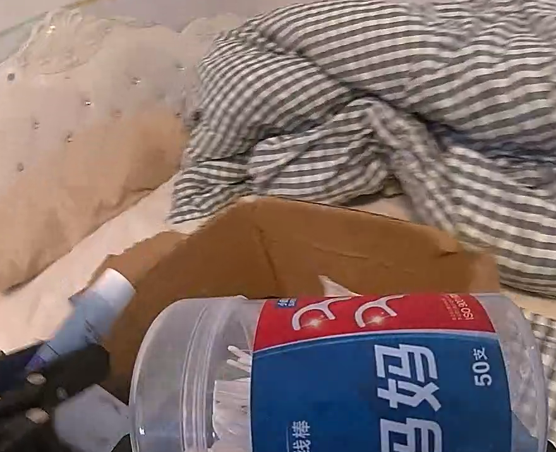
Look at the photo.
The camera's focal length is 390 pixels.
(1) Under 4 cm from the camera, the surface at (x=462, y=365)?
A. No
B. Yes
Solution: A
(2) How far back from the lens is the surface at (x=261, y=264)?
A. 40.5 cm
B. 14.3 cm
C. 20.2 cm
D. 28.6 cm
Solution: A
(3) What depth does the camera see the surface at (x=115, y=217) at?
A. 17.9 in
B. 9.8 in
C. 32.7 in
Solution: C
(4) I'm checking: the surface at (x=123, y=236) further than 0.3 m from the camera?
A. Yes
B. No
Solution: A
